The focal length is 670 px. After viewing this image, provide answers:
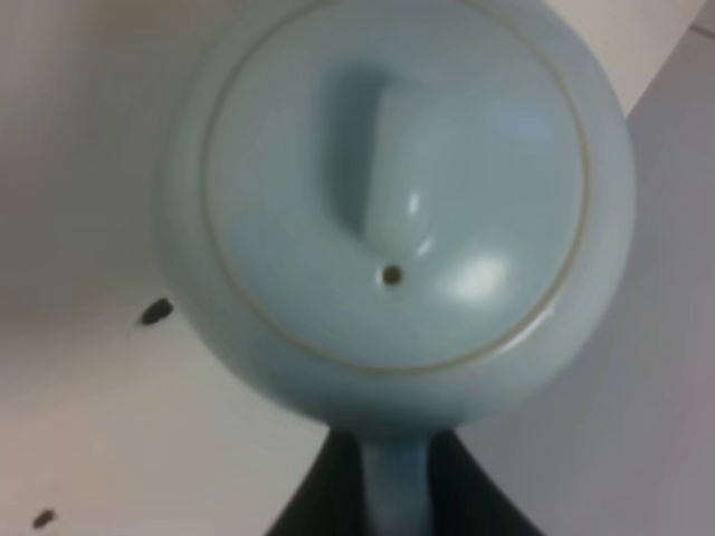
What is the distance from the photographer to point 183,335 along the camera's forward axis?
226mm

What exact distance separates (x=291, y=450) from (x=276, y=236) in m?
0.226

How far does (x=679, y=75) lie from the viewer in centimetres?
38.8

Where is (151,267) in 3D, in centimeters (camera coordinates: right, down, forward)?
(-6.1, -0.2, 20.1)

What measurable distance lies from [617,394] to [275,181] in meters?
0.383

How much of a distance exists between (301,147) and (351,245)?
0.018 metres

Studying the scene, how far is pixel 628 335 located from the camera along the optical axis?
0.435 metres

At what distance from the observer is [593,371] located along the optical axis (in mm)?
438

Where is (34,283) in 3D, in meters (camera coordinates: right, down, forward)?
(-0.085, 0.003, 0.179)

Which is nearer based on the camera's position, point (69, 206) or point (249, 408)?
point (69, 206)

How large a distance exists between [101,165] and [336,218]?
0.294 ft

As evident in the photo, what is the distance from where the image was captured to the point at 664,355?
1.414 ft

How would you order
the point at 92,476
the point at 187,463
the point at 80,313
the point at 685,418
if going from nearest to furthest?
the point at 92,476 < the point at 80,313 < the point at 187,463 < the point at 685,418

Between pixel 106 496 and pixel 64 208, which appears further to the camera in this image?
pixel 64 208

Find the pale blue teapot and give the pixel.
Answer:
[397,201]

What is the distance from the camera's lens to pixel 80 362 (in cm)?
20.4

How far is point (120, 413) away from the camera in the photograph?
22.7 centimetres

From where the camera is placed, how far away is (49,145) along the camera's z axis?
16.1 cm
